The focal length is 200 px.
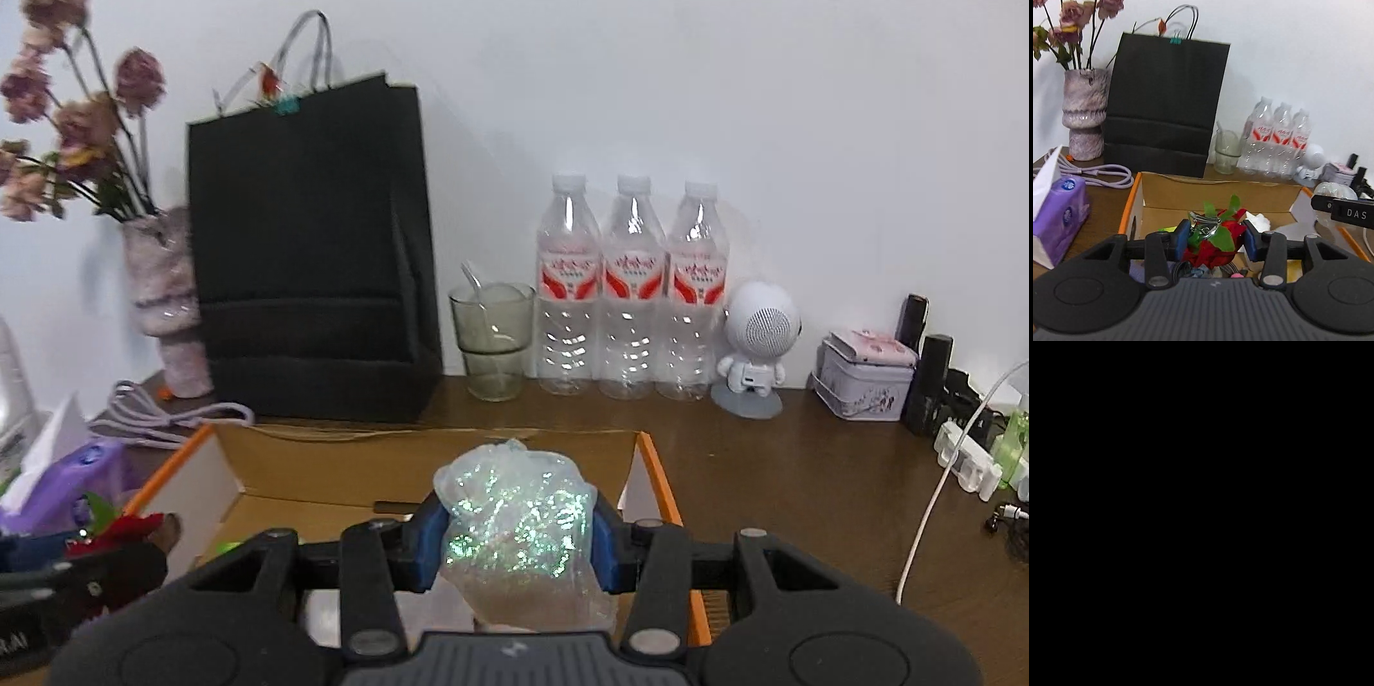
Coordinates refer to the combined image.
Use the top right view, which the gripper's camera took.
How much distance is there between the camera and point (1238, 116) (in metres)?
0.54

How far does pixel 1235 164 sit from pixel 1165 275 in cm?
49.9

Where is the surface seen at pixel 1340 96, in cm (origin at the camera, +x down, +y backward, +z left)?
(-25.5, -50.8, -45.5)

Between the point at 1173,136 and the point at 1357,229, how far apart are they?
0.52 meters

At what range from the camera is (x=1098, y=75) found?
0.38 meters

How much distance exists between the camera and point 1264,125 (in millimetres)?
503

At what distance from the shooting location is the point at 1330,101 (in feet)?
1.70

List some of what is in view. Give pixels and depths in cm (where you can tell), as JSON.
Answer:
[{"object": "open cardboard box", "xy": [1218, 192], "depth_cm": 35.3}, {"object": "purple tissue pack", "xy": [1052, 215], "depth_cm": 18.6}, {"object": "red fabric flower", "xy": [1215, 249], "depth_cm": 12.2}, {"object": "metal clip", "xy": [1204, 223], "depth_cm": 13.6}, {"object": "lilac cord", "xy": [1094, 173]}, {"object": "black paper bag", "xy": [1165, 105], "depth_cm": 41.1}]

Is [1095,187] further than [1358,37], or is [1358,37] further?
[1358,37]

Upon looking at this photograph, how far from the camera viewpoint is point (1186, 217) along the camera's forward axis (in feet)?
1.12

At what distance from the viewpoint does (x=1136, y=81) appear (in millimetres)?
382

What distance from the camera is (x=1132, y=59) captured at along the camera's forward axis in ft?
1.19

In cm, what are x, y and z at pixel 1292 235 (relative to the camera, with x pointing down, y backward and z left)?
(7.8, -20.6, -10.4)

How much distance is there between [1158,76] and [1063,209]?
12.65 inches

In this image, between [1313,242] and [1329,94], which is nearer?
[1313,242]

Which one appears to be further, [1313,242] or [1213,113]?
[1213,113]

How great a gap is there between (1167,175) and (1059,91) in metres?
0.50

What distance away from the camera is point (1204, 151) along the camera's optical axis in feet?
1.50
